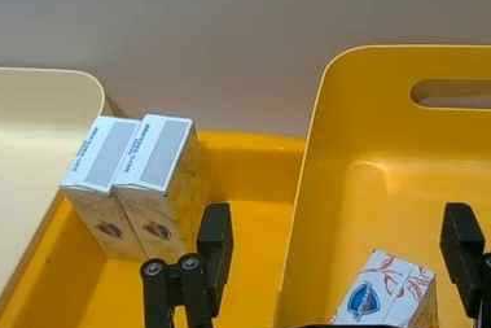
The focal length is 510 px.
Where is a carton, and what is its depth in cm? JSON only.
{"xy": [87, 183], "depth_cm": 32.0}
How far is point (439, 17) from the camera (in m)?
0.338
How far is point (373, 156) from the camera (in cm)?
42.8
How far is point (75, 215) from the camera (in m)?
0.352
